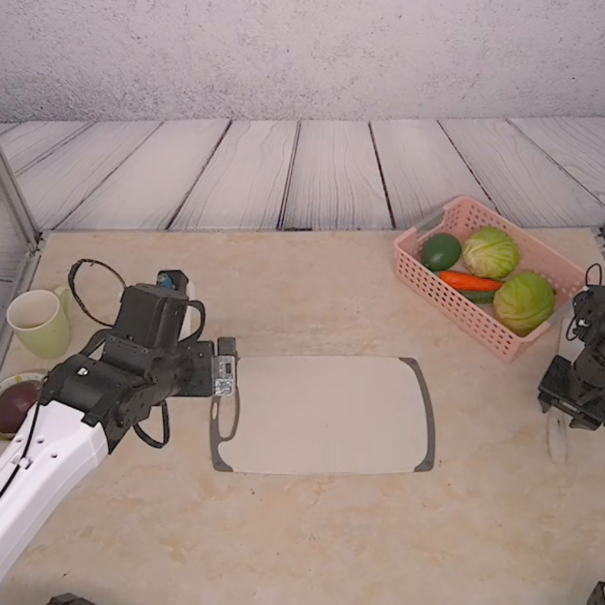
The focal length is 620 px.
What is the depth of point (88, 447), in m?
0.51
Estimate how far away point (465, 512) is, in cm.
87.8
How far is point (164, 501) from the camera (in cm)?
89.2
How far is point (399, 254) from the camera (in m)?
1.11
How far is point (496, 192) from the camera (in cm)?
120.1
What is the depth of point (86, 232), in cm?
125.9
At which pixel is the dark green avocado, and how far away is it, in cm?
(440, 252), 115.0 cm
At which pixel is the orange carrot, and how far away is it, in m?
(464, 282), 1.116 m
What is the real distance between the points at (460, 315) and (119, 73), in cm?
70.1
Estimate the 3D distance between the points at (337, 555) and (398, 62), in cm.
75.3
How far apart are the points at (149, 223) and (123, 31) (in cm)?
41.2
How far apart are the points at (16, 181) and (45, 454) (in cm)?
82.1
